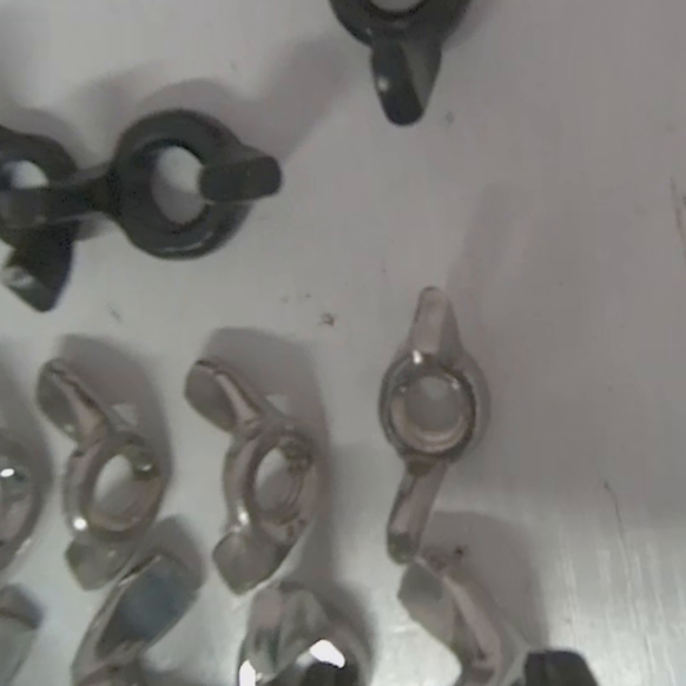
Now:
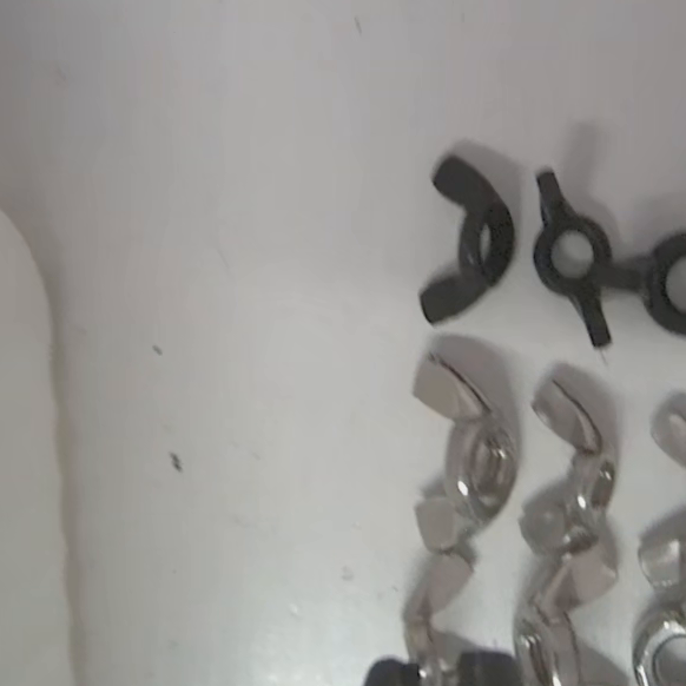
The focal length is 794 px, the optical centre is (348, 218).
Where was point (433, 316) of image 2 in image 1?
out of view
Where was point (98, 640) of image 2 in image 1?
out of view
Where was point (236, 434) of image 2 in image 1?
out of view
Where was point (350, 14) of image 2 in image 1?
out of view
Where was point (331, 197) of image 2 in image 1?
out of view
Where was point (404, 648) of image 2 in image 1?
out of view
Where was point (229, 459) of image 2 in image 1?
out of view
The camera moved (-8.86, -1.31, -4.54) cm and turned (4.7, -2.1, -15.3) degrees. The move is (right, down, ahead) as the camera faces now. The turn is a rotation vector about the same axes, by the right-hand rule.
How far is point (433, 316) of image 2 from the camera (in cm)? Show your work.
In image 1: out of view, so can't triangulate
Estimated depth ~ 17.1 cm
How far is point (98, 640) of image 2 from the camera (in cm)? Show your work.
In image 1: out of view, so can't triangulate
Estimated depth ~ 18.8 cm
